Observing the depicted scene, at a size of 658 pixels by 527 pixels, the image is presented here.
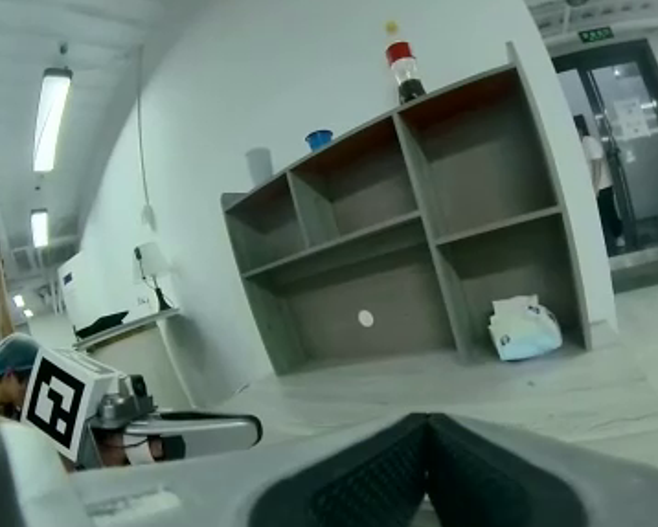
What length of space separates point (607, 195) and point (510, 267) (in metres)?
2.999

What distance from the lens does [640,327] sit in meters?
1.097

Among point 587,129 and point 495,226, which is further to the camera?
point 587,129

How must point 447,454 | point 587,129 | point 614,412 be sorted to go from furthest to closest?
point 587,129 → point 614,412 → point 447,454

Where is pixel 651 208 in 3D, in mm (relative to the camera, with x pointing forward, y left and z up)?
(1611, -3331, 672)

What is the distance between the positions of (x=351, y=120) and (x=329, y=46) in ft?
0.856

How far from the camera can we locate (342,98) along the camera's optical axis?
2.368ft

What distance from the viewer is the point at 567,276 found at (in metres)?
0.442

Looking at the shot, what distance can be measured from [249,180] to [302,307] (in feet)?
1.569

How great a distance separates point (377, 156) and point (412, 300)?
38.6 cm

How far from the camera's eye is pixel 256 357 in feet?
3.854

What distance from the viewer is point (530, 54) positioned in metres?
0.414

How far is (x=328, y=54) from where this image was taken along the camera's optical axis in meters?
0.732

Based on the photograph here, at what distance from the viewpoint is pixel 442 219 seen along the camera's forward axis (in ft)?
1.904

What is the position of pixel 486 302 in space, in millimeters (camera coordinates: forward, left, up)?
(572, -363, -92)

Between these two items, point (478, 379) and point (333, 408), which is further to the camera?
point (333, 408)

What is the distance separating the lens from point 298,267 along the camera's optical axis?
92.5 centimetres

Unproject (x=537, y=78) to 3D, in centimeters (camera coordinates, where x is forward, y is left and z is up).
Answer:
(41.6, -41.0, 41.9)

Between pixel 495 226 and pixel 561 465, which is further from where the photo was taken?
pixel 495 226

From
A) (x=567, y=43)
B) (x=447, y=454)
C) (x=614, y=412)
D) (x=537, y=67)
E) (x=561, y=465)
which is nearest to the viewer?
(x=561, y=465)

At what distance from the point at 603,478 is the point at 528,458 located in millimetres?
22

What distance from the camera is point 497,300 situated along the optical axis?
1.817 feet

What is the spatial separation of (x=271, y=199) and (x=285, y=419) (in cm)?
61.1
